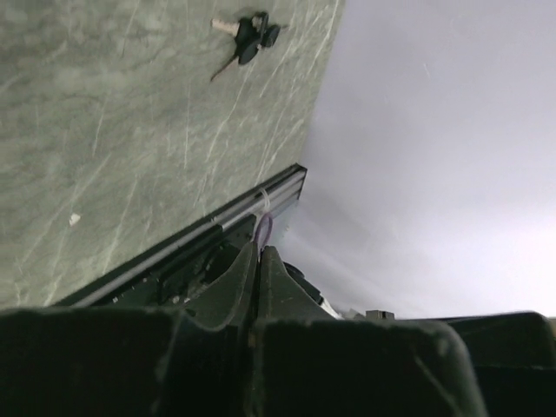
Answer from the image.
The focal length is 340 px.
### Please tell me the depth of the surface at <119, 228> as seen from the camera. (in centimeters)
I'd estimate 29.7 cm.

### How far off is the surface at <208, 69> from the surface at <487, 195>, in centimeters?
Approximately 47.4 cm.

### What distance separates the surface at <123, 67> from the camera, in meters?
It's 0.227 m away.

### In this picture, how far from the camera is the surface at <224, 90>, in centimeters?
It's roughly 33.6 cm from the lens.

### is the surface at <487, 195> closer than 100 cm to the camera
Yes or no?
Yes

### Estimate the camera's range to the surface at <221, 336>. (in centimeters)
I'd estimate 4.6 cm.

